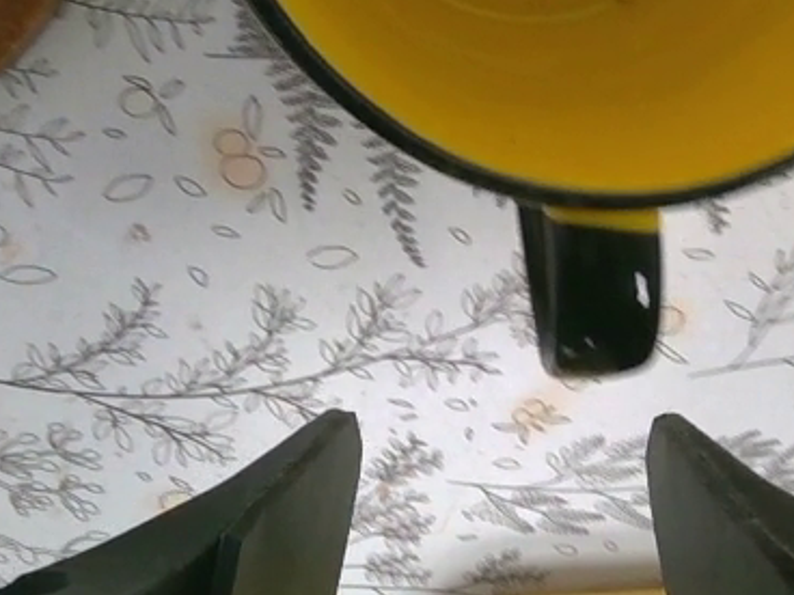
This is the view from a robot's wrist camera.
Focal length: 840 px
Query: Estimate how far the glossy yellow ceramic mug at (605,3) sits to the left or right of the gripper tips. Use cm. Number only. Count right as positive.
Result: 2
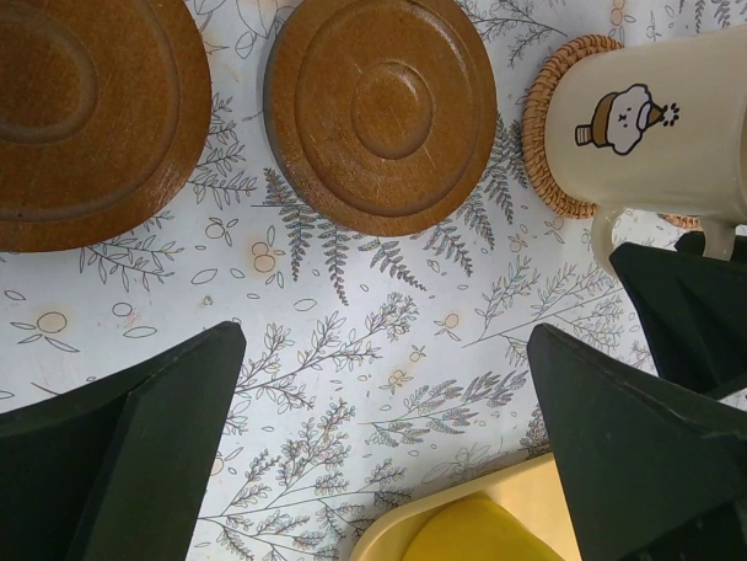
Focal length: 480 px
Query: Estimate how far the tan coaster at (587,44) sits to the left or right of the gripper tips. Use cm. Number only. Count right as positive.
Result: 11
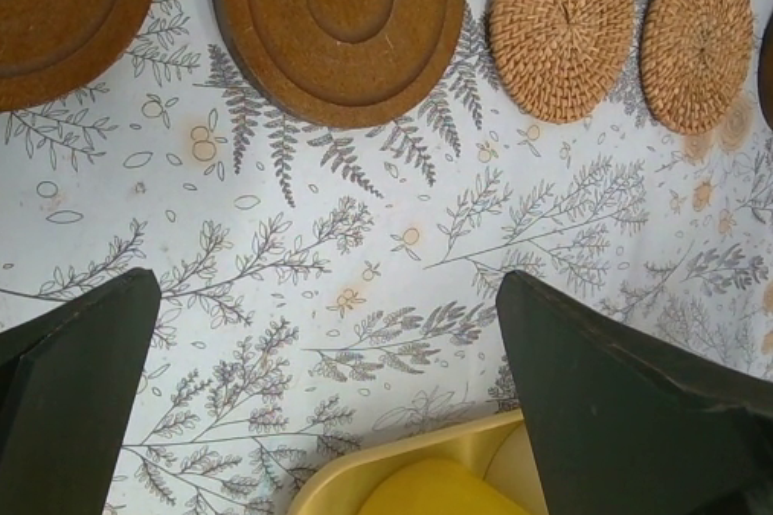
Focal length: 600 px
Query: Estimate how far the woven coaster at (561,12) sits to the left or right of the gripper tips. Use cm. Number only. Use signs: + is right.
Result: 11
